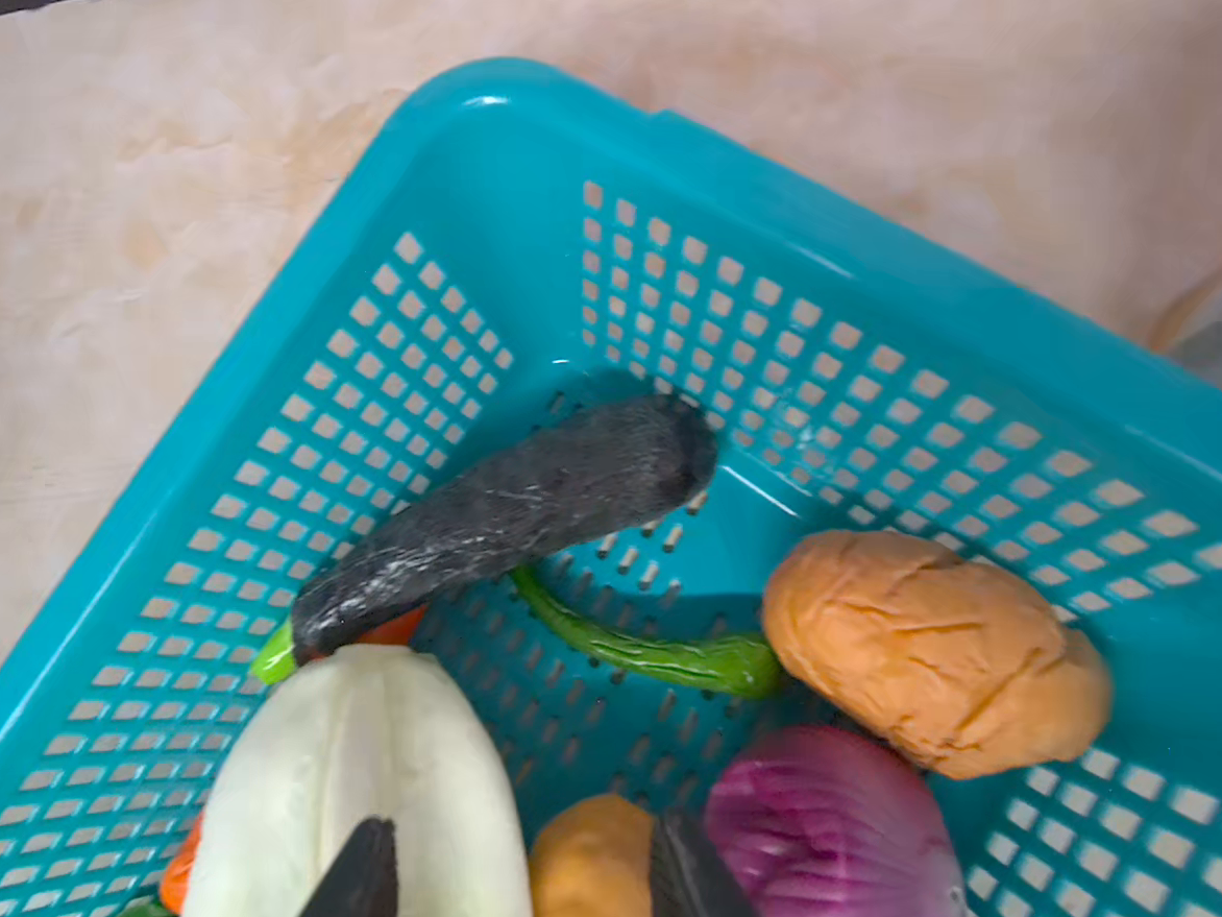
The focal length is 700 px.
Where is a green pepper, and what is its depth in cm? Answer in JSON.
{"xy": [733, 665], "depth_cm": 22.1}
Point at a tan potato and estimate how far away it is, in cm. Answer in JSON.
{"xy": [914, 633], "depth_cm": 17.7}
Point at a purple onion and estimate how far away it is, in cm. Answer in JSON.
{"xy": [824, 821], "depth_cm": 16.9}
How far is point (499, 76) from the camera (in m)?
0.183
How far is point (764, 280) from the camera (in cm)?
17.6
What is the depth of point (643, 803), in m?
0.235
